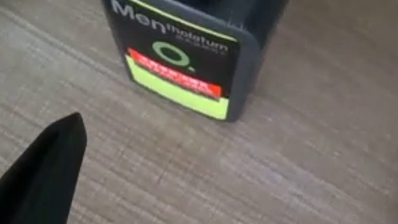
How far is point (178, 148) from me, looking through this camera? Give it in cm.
Roughly 23.1 centimetres.
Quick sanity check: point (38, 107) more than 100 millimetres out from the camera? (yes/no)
Yes.
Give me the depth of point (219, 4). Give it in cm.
Roughly 14.2 centimetres.
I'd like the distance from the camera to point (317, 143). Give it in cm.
Roughly 23.3 centimetres.
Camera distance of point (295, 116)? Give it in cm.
Roughly 23.7 centimetres.
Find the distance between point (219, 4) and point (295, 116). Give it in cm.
Roughly 11.2 centimetres.
